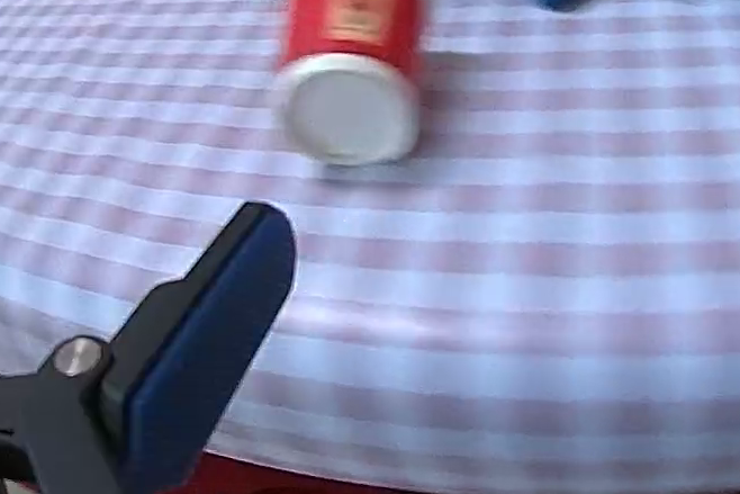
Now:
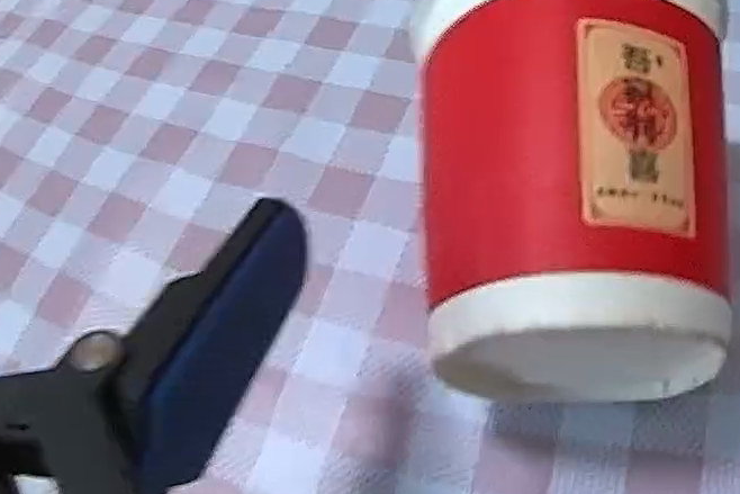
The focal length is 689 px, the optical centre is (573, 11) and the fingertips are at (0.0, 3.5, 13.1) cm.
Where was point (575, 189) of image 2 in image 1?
[326, 28]
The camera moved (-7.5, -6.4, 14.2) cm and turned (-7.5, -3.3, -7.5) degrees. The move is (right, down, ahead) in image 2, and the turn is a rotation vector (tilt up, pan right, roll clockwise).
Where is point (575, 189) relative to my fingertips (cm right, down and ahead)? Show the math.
Match in image 1: (326, 28)
Lens distortion: small
Without the rotation = (326, 28) rotated by (7.5, 3.3, 7.5) degrees = (374, -91)
Shift in y = -91 - 189 = -280 px
Pixels from centre = -91 - 11 = -102 px
Depth = (focal length * move down - pixels from centre * move ahead) / shift = (689 * (-6.4) - (-102) * 14.2) / (-280) = (-4409.6 - (-1448.4)) / (-280) = -2961.2 / (-280) = 10.6 cm
Right of the camera = (x - centre x) * depth / focal length = (575 - 573) * 10.6 / 689 = 0.0 cm
Down from the camera = (y - centre y) * depth / focal length = (189 - 11) * 10.6 / 689 = 2.7 cm
Offset = (right, down, depth) - fingertips = (0.0, 2.7, 10.6) - (0.0, 3.5, 13.1) = (0.0, -0.8, -2.5) cm
Between the fingers? maybe
